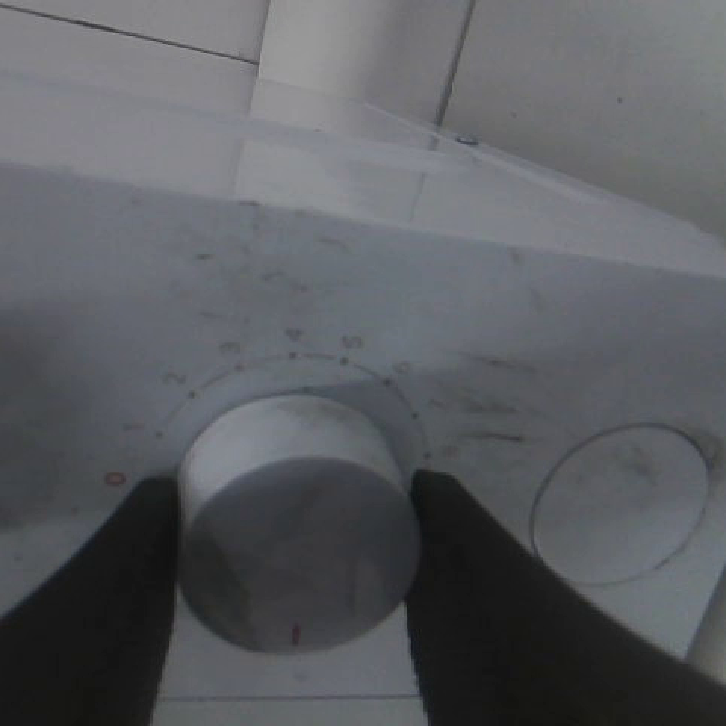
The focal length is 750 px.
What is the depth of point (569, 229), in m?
0.141
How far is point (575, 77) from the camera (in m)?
0.258
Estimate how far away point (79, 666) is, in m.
0.068
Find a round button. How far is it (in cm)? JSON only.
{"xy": [631, 507], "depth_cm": 14.0}
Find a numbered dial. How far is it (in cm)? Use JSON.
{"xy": [297, 456], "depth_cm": 10.3}
